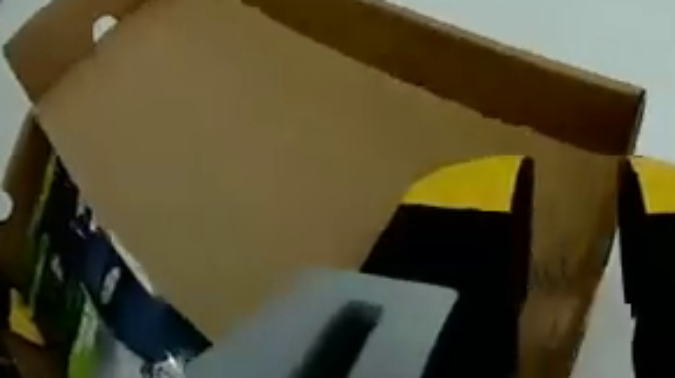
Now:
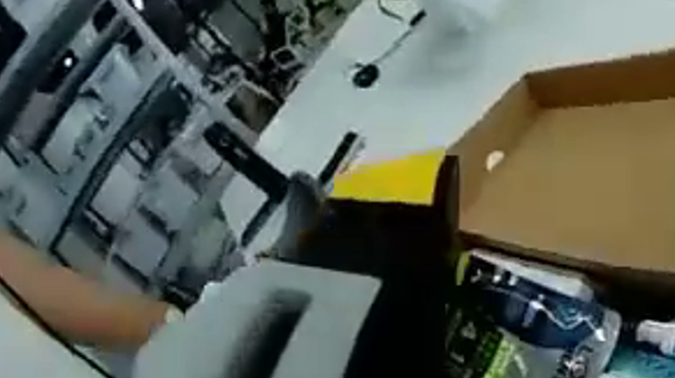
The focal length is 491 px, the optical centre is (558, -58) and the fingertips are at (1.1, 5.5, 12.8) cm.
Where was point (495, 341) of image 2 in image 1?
[80, 299]
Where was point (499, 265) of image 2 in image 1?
[81, 194]
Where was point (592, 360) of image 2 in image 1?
out of view
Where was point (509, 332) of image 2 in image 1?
[89, 297]
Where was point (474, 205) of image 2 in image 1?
[53, 90]
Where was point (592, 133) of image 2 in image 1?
[224, 35]
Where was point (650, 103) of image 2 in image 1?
[293, 32]
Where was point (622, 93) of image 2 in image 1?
[264, 0]
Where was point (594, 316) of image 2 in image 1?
[165, 338]
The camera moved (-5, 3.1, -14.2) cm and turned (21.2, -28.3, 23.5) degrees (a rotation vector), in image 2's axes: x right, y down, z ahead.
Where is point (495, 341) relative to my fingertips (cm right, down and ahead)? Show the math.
Match in image 1: (80, 299)
Lens distortion: too large to triangulate
Depth by eye ≈ 23.4 cm
Right of the camera ≈ -4.0 cm
Down from the camera ≈ 25.5 cm
From the fingertips = (right, down, depth) - fingertips = (-4.0, 25.5, 23.4) - (1.1, 5.5, 12.8) = (-5.1, 20.0, 10.6) cm
Between the fingers? no
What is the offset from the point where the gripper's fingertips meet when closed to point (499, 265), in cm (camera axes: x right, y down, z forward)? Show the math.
Match in image 1: (81, 194)
Lens distortion: too large to triangulate
Depth by eye ≈ 28.8 cm
Right of the camera ≈ -4.1 cm
Down from the camera ≈ 22.7 cm
From the fingertips = (right, down, depth) - fingertips = (-4.1, 22.7, 28.8) - (1.1, 5.5, 12.8) = (-5.2, 17.2, 16.0) cm
Between the fingers? no
